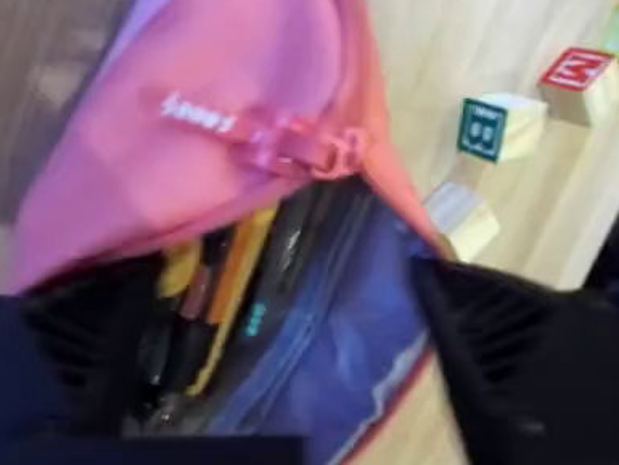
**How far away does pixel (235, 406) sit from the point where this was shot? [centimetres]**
Depth: 25.7 centimetres.

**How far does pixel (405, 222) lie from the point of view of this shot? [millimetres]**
208 millimetres or so.

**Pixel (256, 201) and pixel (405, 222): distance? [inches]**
It comes to 2.4 inches.

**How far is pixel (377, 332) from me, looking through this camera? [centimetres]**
Somewhere near 20.4 centimetres.

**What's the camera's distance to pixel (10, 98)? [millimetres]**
That's 197 millimetres.

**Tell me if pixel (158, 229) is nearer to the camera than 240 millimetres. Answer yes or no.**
Yes

